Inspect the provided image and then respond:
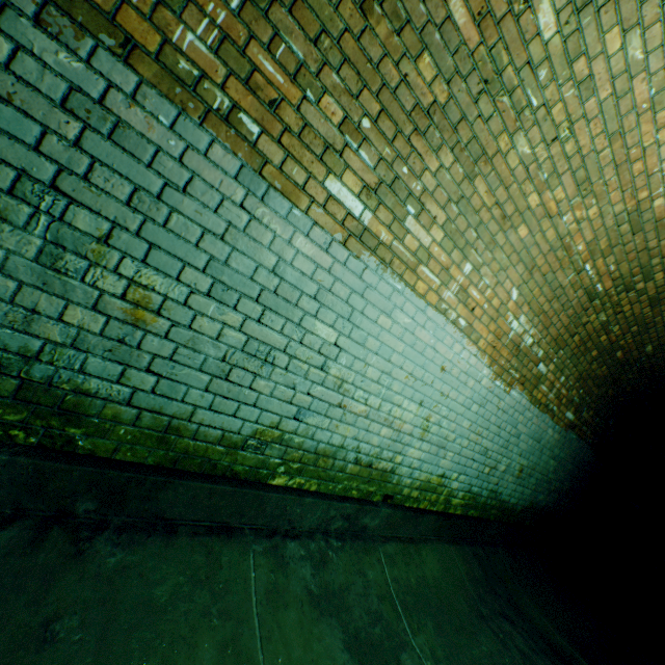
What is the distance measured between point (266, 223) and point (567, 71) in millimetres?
2149

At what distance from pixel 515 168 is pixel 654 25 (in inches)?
37.4

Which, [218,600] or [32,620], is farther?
[218,600]

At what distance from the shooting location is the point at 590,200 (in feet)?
9.25

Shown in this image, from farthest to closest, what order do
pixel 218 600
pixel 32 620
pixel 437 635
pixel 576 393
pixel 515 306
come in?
pixel 576 393 → pixel 515 306 → pixel 437 635 → pixel 218 600 → pixel 32 620

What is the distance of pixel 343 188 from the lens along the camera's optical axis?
191 cm

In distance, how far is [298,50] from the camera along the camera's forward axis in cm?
156

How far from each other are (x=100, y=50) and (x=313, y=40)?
907 mm

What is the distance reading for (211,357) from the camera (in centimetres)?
177

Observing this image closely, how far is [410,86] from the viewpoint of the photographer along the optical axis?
73.9 inches

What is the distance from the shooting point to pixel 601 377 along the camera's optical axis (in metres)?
5.01

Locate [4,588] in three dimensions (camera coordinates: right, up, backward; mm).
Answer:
(-1180, -922, -1197)

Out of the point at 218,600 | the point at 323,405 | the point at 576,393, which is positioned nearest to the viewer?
the point at 218,600

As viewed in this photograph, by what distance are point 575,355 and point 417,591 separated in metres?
3.44

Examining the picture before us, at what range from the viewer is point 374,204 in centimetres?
205

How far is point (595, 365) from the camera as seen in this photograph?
4.72 metres

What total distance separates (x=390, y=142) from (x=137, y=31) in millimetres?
1284

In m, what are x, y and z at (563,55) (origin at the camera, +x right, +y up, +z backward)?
(1.41, 1.69, -2.03)

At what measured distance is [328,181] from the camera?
1847mm

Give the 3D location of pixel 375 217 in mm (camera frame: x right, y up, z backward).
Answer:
(270, 718, -2080)

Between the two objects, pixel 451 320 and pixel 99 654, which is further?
pixel 451 320

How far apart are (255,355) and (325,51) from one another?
62.3 inches
